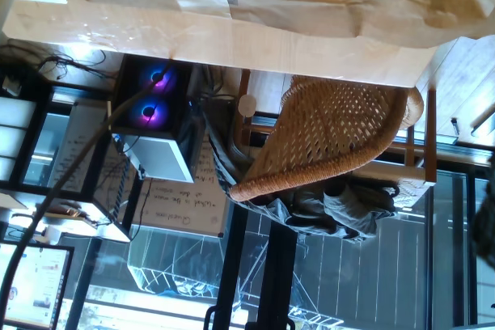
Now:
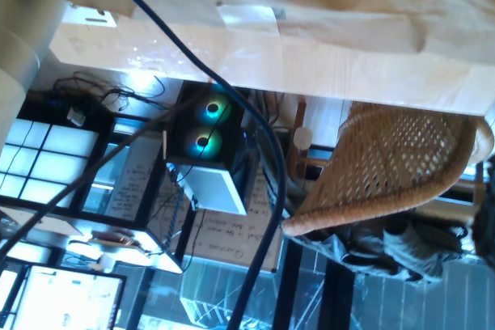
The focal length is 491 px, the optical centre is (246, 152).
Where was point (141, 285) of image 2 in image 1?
[88, 256]
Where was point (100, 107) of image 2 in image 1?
[37, 76]
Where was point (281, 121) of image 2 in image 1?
[226, 89]
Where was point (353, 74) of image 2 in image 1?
[297, 51]
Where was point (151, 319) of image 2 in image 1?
[96, 288]
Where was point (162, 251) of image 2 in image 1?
[109, 221]
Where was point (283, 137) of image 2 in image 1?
[228, 104]
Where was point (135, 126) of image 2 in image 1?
[75, 95]
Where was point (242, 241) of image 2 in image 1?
[189, 208]
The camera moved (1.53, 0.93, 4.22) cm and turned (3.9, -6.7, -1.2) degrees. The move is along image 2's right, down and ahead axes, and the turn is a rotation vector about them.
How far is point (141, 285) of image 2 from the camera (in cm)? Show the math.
In image 1: (88, 256)
Lens distortion: small
Without the rotation = (88, 256) rotated by (-3.9, 6.7, 1.2) degrees = (145, 285)
Disparity in x = 145 − 141 = 4 px, too small to triangulate
Depth by eye ≈ 276.5 cm
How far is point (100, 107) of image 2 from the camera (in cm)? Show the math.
In image 1: (37, 76)
Lens distortion: small
Without the rotation = (37, 76) rotated by (-3.9, 6.7, 1.2) degrees = (104, 109)
Disparity in x = 104 − 100 = 4 px, too small to triangulate
Depth by eye ≈ 256.1 cm
